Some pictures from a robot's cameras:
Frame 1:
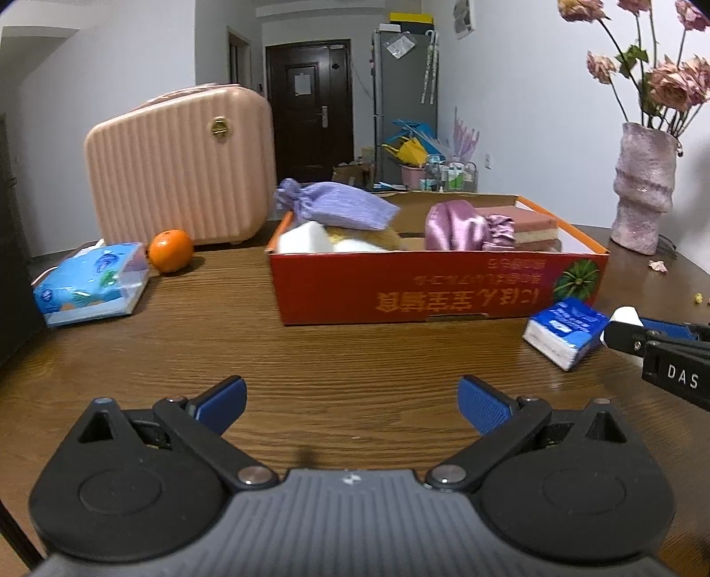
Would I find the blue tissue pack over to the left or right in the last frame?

Left

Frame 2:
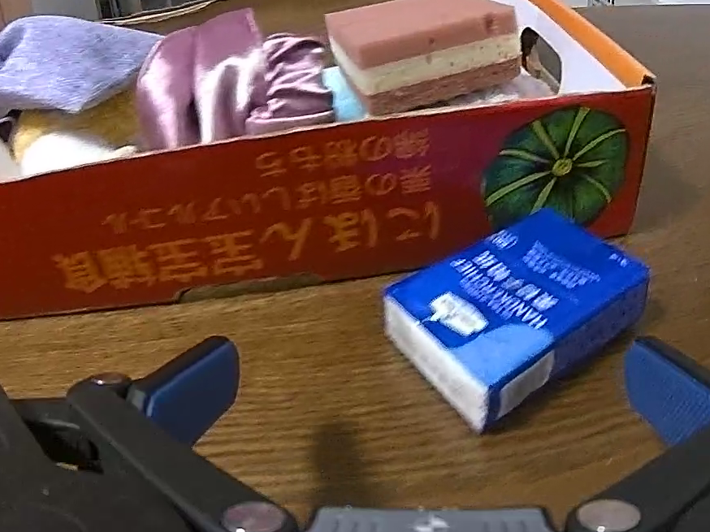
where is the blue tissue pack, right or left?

Right

